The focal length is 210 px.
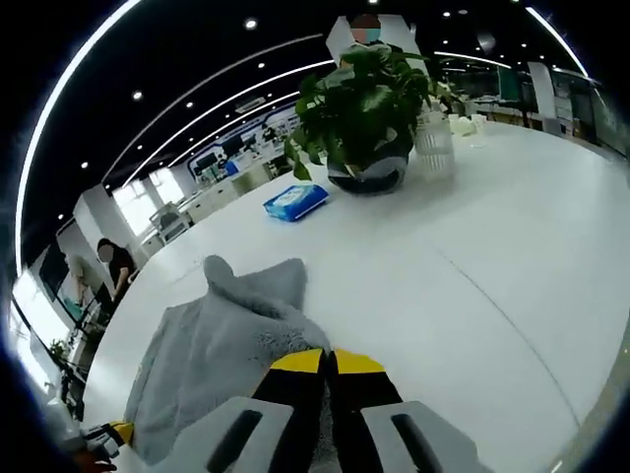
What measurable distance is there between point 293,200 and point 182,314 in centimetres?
33.7

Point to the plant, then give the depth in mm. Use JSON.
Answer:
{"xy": [364, 108], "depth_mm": 254}

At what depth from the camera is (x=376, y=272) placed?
0.795 feet

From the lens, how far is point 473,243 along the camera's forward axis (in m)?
0.210

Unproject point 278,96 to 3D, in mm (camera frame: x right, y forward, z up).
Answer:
(-1330, 4679, 4523)

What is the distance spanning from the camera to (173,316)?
31.9cm

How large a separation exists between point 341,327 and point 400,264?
103 millimetres

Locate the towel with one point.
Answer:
(221, 345)

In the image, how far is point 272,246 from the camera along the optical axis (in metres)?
0.399

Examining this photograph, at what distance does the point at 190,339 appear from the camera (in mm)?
250

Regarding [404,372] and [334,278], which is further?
[334,278]

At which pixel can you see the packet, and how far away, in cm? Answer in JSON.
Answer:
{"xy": [295, 200], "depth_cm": 45.0}

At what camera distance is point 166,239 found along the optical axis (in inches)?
87.89

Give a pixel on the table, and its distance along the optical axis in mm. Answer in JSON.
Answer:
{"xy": [472, 276], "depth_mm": 178}

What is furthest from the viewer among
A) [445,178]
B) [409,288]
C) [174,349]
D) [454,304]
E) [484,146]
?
[484,146]

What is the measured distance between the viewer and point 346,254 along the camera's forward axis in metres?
0.292

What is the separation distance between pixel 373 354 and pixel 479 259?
15.9 cm

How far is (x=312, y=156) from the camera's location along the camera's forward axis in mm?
400

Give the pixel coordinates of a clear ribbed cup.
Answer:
(433, 150)

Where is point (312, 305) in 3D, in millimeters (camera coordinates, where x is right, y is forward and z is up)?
(-13, 239, -64)

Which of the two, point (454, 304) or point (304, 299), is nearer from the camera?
point (454, 304)

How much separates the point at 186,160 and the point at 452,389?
23.967 ft
